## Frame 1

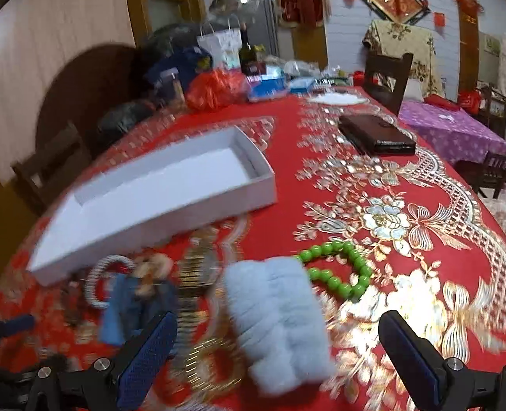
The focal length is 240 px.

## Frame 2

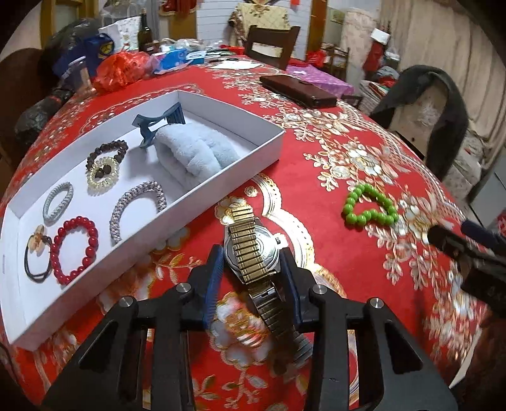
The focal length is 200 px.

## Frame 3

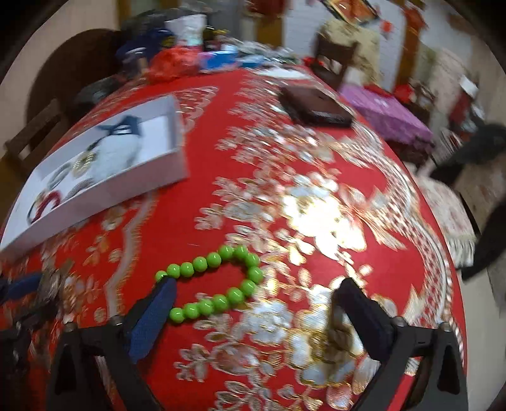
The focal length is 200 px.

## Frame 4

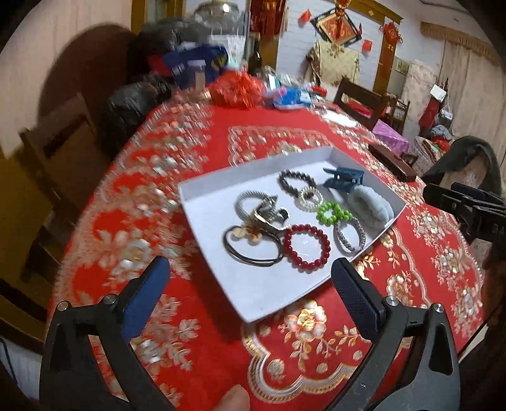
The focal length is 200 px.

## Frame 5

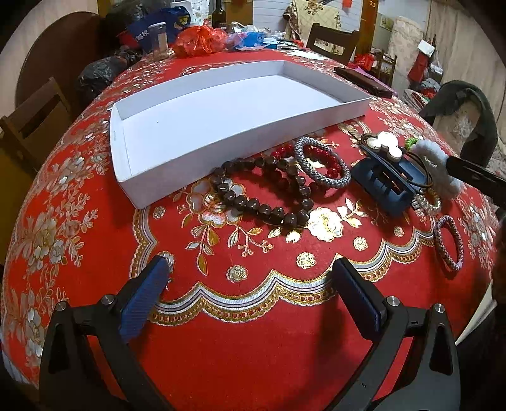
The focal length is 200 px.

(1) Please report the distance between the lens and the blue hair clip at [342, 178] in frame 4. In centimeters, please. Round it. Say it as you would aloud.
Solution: Thirty centimetres
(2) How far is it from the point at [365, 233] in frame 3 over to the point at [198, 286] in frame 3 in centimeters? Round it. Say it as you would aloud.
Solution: Thirteen centimetres
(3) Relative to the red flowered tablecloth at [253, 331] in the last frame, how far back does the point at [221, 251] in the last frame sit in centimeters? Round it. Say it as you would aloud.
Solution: Three centimetres
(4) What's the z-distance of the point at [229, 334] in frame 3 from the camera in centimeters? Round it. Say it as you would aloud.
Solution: Ten centimetres
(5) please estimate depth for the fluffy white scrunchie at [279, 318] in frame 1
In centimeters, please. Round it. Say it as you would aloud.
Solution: Eleven centimetres
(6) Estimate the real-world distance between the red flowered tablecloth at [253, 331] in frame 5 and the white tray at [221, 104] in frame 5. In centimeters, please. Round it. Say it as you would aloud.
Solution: Twenty-six centimetres
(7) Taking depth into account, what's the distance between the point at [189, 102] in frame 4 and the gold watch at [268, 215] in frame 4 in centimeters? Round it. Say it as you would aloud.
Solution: Sixty-nine centimetres
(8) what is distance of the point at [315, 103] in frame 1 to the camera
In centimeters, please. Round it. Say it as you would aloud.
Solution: Sixty-one centimetres
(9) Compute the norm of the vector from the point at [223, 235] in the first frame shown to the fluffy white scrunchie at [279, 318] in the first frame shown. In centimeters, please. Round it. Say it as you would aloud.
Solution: Thirteen centimetres
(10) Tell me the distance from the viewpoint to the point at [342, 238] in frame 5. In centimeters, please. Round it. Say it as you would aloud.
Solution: Thirteen centimetres
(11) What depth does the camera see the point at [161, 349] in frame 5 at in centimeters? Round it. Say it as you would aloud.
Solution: Eight centimetres
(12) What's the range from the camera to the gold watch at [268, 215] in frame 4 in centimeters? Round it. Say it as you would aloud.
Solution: Twenty-seven centimetres
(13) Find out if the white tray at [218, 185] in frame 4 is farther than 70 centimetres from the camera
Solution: No
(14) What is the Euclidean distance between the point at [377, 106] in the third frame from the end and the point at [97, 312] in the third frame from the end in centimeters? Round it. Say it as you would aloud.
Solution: Two hundred eleven centimetres
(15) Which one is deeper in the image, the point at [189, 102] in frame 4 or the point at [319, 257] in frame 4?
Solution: The point at [189, 102] in frame 4
